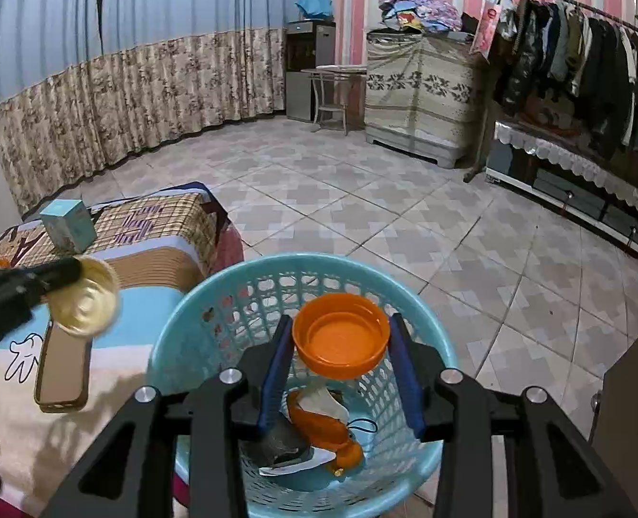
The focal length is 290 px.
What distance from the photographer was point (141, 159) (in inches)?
80.27

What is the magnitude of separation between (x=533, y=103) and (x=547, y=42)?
60.3 cm

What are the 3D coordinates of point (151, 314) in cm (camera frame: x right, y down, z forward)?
(-17.3, 5.9, 26.4)

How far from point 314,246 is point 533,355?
876mm

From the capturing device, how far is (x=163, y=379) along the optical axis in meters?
0.200

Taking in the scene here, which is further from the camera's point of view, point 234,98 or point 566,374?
point 234,98

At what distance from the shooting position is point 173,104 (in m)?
2.076

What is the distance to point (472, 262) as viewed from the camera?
1.041m

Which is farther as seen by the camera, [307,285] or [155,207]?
[155,207]

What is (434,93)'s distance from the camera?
4.968ft

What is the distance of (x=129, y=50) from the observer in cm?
150.5

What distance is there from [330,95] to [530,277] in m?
2.254

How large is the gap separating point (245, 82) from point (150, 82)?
3.091 feet

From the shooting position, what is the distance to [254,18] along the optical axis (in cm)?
201.5

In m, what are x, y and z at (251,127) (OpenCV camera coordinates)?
(-0.640, -1.206, 2.487)

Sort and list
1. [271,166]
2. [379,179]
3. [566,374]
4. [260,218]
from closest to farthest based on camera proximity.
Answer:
[566,374], [260,218], [379,179], [271,166]

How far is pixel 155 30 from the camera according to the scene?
1.553 meters

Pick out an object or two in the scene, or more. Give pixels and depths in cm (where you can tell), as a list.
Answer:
- basket [205, 313]: 26.9 cm
- tan case [64, 370]
- orange lid [341, 335]: 12.0 cm
- clothes rack [601, 56]
- patterned cover [157, 222]: 39.6 cm
- teal box [69, 225]
